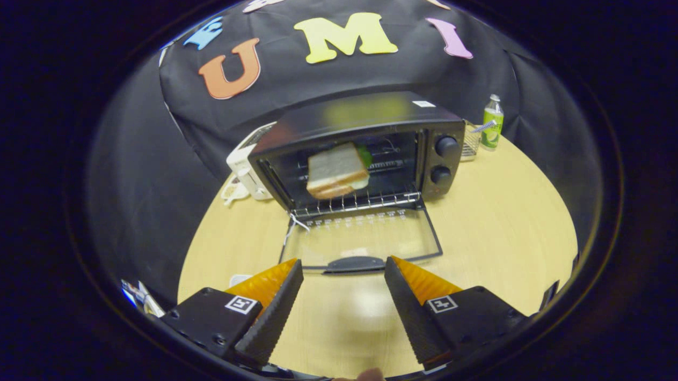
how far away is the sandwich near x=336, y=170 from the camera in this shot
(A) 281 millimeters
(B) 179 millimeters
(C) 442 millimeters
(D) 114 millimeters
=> (A)
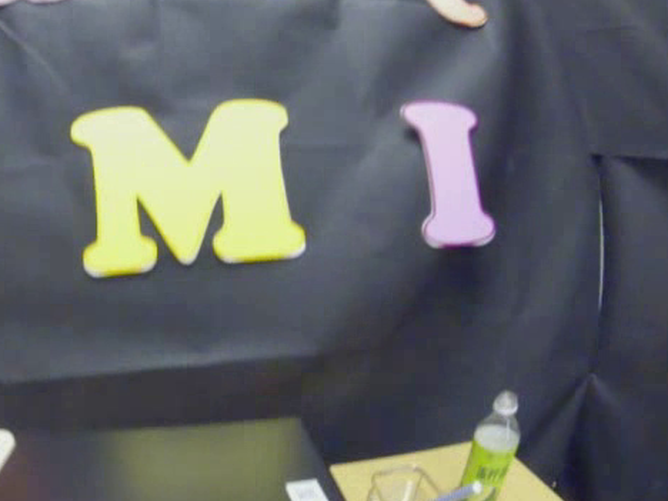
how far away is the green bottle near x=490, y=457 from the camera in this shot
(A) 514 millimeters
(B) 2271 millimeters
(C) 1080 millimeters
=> (A)
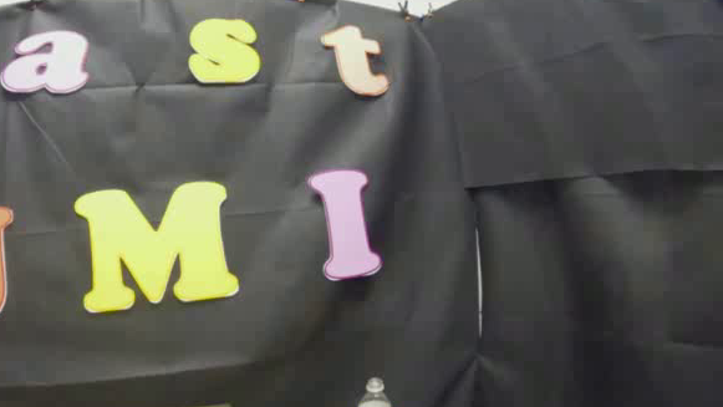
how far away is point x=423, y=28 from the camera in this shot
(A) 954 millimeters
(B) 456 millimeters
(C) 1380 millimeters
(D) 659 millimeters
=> (C)
